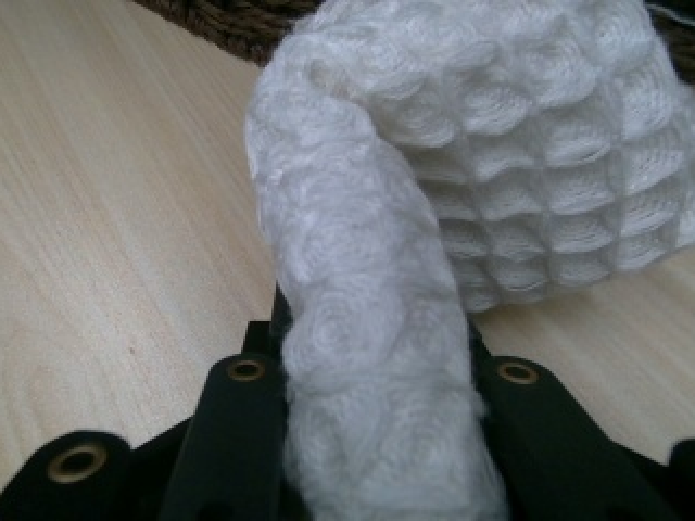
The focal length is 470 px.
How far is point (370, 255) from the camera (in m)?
0.069
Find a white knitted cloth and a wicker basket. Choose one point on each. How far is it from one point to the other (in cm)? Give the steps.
White knitted cloth: pixel (509, 107), depth ≈ 6.9 cm
Wicker basket: pixel (246, 27), depth ≈ 15.3 cm
Difference in the image plane ≈ 7.3 cm
Depth difference = 15.3 − 6.9 = 8.4 cm
Total distance = √(difference in the image plane² + depth difference²) = √(7.3² + 8.4²) = 11.1 cm
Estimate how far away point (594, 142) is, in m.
0.070
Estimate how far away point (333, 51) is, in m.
0.075
